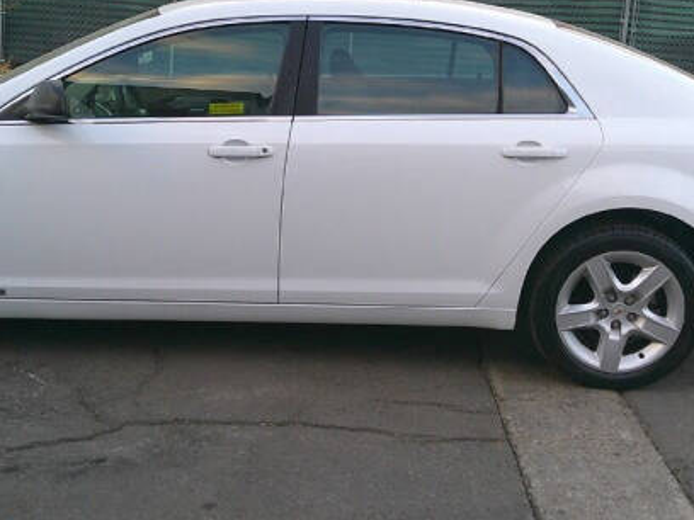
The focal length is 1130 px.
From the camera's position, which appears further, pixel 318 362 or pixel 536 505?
pixel 318 362

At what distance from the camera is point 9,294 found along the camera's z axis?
15.5ft

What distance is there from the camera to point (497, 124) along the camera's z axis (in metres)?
4.68

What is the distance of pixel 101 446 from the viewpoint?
4.09 metres

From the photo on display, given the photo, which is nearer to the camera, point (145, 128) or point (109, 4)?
point (145, 128)

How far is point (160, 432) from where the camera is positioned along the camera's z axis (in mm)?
4224

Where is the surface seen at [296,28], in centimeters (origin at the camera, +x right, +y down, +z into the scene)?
(-21, -99, 474)

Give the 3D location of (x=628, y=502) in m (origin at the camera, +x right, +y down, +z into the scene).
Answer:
(0.95, 0.82, 3.91)

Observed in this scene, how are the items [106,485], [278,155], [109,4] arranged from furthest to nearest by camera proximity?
[109,4] → [278,155] → [106,485]

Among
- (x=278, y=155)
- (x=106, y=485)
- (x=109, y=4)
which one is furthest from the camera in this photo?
(x=109, y=4)

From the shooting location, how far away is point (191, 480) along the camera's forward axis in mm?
3868

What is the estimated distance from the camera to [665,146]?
467 centimetres

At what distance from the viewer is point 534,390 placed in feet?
16.0

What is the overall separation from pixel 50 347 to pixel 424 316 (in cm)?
168

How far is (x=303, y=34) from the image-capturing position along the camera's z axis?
4.73 m

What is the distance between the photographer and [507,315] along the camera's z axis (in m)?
4.81

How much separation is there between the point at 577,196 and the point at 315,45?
49.4 inches

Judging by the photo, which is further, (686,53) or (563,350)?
(686,53)

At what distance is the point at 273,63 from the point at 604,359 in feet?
6.13

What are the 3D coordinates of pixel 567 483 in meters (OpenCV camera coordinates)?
(0.77, 0.78, 4.02)

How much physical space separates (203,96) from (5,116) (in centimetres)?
82

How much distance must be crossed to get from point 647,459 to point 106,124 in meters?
2.49

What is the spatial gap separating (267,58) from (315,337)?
1385 mm
